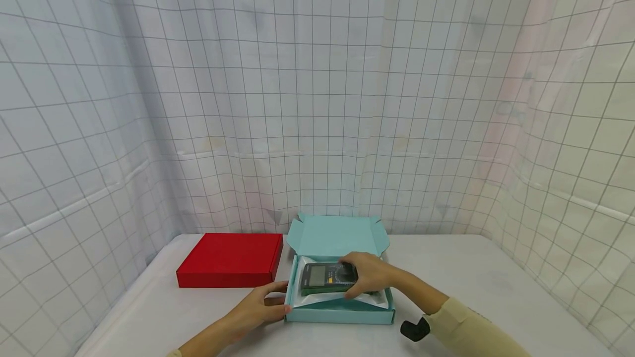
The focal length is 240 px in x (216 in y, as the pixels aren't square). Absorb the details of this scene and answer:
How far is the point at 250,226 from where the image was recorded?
31.53 inches

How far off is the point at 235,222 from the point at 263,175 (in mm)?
218

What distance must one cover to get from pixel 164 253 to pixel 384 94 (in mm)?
784

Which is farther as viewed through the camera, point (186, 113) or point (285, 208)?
point (285, 208)

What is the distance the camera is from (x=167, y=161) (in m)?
0.654

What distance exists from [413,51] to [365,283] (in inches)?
25.05

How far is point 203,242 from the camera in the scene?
2.161 feet

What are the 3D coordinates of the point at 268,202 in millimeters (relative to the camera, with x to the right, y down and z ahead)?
(-188, 82, 756)

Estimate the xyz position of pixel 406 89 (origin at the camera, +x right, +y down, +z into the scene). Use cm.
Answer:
(22.0, -27.6, 66.0)

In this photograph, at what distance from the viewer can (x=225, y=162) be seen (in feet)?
2.306

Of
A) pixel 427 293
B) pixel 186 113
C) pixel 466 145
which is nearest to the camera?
pixel 427 293

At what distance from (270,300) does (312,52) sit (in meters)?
0.660

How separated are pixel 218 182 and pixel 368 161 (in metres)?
0.466

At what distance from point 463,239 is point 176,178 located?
3.044 ft

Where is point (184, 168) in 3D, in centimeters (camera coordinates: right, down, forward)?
(-40.6, -3.4, 67.3)

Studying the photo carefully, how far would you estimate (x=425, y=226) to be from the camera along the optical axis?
0.858m

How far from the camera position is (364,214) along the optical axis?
0.827 metres

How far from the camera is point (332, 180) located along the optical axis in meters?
0.765

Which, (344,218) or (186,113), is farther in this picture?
(344,218)

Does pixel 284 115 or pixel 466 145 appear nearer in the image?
pixel 284 115

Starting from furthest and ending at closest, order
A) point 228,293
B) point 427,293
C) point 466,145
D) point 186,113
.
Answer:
point 466,145
point 186,113
point 228,293
point 427,293

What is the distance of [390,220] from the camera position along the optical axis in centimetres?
84.4

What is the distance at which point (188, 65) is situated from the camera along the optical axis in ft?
1.913
